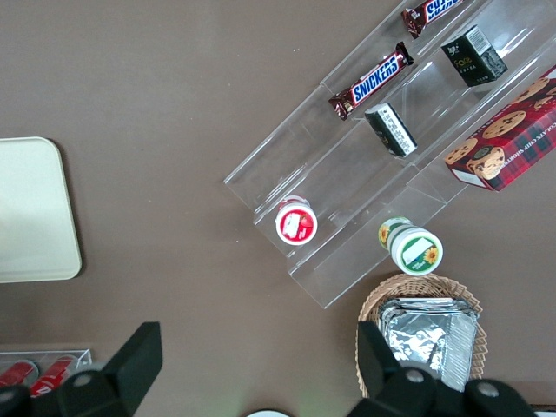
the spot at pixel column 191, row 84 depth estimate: 562 mm
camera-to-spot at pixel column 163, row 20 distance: 540 mm
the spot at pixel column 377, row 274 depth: 651 mm
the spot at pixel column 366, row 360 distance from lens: 128 mm
